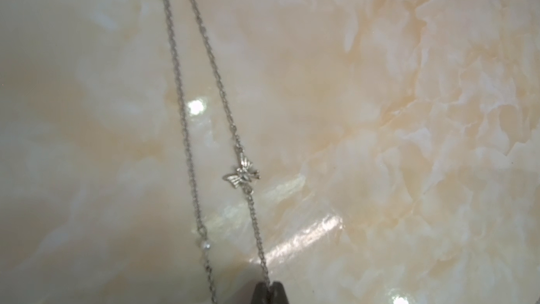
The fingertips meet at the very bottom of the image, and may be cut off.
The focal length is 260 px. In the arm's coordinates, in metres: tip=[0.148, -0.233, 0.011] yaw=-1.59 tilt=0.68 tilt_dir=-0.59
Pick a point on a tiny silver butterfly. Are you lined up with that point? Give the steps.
Tiny silver butterfly: at (241, 174)
Where the gripper would land, going straight down: (265, 293)
Error right in the image ~ -0.010 m
Error up in the image ~ 0.042 m
Image right, in the arm's axes = (cos(yaw), sin(yaw)) = (cos(-1.59), sin(-1.59)) = (-0.019, -1.000)
Image up, in the arm's axes = (-sin(yaw), cos(yaw)) = (1.000, -0.019)
Move = error right * image right + error up * image up = -0.010 * (-0.019, -1.000) + 0.042 * (1.000, -0.019) = (0.042, 0.009) m
Goal = tip + move = (0.148, -0.233) + (0.042, 0.009) = (0.190, -0.224) m
Distance to move = sqrt(0.042**2 + 0.009**2) = 0.043 m
Lined up (within 0.02 m)? 0.043 >= 0.02, so no
